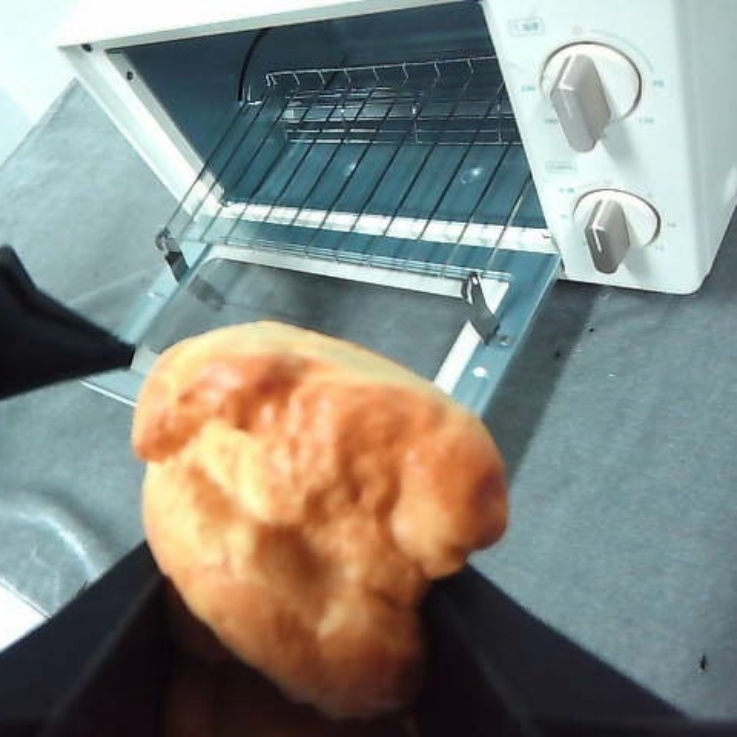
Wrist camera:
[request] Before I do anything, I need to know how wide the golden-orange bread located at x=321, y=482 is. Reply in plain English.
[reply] roughly 1.7 in
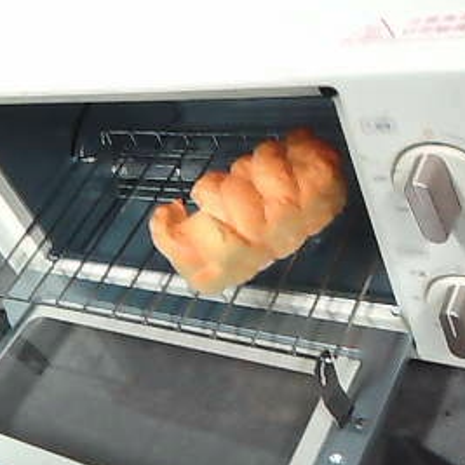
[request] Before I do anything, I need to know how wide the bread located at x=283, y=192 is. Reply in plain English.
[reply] roughly 2.0 in
